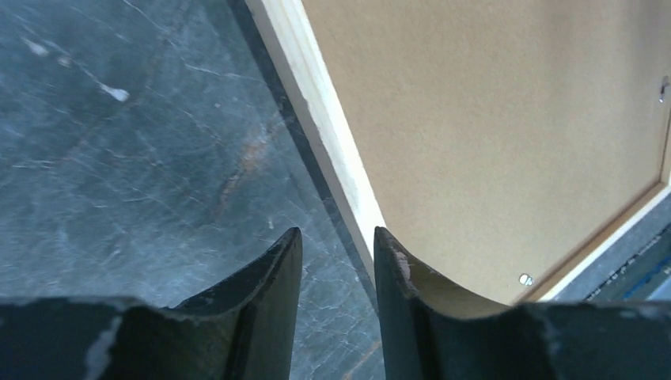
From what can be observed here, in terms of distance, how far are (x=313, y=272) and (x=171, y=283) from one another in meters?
0.074

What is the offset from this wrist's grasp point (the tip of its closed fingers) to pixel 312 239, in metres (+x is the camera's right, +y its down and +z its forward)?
(-0.014, 0.008, 0.039)

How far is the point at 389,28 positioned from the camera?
0.163 m

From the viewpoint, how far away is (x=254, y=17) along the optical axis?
0.137 m

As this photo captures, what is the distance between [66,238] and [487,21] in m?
0.227

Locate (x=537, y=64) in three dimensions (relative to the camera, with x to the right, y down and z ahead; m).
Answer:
(0.125, -0.081, 0.216)

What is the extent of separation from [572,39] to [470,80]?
91mm

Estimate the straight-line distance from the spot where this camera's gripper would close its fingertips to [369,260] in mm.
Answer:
61

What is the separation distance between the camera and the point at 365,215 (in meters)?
0.180

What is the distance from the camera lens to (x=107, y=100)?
125mm

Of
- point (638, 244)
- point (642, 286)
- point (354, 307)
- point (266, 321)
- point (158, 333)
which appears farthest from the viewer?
point (642, 286)

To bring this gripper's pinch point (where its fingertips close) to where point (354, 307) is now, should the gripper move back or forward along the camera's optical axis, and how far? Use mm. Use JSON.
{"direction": "forward", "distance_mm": 71}

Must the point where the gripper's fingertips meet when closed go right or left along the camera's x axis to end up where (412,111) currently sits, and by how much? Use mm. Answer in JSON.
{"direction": "right", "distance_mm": 41}

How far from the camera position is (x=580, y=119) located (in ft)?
0.838

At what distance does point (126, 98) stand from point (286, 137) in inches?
2.56

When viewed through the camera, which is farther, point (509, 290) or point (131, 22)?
point (509, 290)

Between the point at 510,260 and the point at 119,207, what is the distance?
271mm

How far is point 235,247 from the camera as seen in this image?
168mm

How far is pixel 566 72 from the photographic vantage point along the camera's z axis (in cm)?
23.2

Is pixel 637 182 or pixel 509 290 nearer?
pixel 509 290

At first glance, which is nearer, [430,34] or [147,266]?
[147,266]

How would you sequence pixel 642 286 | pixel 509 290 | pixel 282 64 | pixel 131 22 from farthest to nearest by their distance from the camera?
pixel 642 286 > pixel 509 290 > pixel 282 64 > pixel 131 22

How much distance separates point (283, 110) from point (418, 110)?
0.244 feet

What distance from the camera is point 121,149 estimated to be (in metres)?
0.132

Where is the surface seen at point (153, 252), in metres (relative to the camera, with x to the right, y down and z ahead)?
(-0.083, 0.027, 0.151)

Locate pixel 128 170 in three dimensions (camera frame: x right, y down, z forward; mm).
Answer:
(-85, -8, 135)

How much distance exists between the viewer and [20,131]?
0.116 meters
